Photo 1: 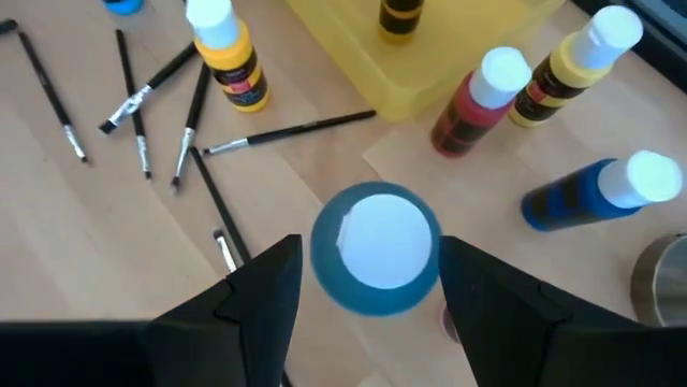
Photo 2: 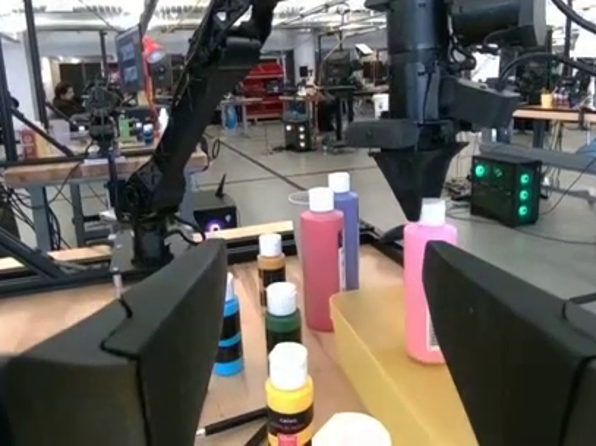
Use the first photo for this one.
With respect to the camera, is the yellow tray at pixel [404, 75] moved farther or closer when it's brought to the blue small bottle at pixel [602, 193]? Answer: Closer
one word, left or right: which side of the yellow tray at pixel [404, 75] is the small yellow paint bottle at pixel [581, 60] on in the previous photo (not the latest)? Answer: Right
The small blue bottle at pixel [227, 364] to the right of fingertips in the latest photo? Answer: No
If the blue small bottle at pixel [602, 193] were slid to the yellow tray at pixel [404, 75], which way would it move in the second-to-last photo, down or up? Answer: Up
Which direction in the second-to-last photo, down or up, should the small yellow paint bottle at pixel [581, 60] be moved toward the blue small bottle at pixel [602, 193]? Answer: Down
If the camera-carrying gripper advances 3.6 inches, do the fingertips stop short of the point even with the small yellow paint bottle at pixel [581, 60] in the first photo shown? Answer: Yes
